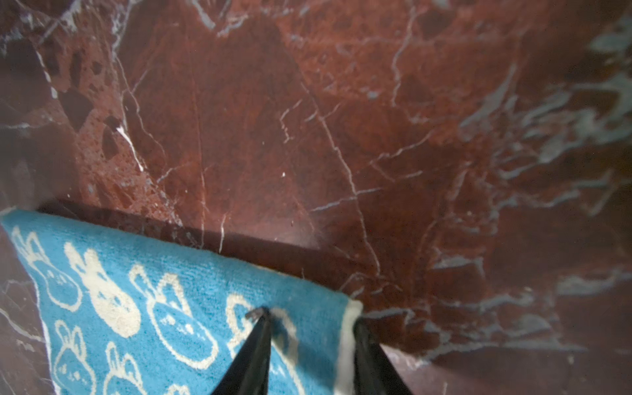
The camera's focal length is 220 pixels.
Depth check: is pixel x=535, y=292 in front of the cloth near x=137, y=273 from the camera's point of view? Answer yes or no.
yes
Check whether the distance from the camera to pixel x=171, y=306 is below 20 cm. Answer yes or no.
yes
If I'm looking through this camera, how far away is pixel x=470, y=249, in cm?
about 7.8 cm
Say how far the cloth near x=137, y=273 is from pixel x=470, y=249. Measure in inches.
about 6.2 in
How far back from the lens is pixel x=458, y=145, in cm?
about 7.3 cm
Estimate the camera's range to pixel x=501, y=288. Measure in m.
about 0.077 m
